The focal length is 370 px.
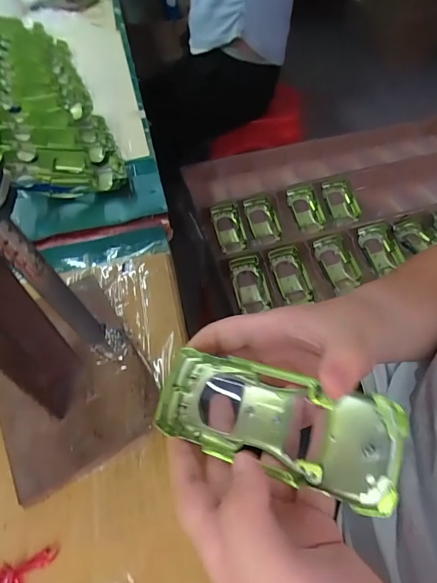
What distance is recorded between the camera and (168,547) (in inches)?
8.07

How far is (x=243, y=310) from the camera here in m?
0.608

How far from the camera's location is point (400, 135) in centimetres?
90.6

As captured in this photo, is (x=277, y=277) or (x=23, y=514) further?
(x=277, y=277)

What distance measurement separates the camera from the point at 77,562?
0.205 m

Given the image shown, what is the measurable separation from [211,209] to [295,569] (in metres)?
0.647

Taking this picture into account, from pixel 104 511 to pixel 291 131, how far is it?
3.774 ft

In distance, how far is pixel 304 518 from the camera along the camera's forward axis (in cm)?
18.6

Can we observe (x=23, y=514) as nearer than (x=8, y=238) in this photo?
No

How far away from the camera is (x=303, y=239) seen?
25.63 inches

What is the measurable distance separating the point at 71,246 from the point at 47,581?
0.264 metres

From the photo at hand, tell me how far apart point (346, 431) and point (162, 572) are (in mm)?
124

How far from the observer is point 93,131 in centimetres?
51.0

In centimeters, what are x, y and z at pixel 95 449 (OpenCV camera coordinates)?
(-7.8, 10.0, 23.4)

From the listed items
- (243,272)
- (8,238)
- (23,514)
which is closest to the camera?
(8,238)

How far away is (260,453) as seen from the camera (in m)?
0.216

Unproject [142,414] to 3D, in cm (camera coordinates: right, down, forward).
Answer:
(-5.1, 8.1, 24.5)

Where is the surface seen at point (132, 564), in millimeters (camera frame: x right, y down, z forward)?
(-47, 149, 202)

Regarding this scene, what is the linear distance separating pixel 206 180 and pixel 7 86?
0.425m

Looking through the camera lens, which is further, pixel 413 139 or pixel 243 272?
pixel 413 139

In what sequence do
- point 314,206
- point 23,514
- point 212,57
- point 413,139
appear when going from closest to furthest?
point 23,514 < point 314,206 < point 413,139 < point 212,57

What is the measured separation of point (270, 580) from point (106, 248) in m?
0.300

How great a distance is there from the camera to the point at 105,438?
0.777 feet
